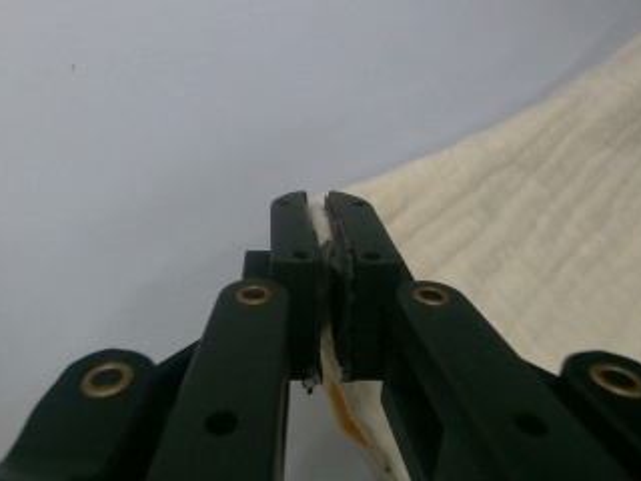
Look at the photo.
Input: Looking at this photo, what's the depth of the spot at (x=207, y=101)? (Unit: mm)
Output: 192 millimetres
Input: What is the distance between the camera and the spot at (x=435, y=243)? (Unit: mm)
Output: 142 millimetres
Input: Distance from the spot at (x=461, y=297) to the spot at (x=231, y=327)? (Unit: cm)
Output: 3.9 centimetres
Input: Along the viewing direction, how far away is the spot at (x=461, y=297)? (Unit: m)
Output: 0.077 metres
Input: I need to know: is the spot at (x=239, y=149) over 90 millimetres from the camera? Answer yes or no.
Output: yes
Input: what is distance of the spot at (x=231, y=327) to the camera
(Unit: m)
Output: 0.067 metres
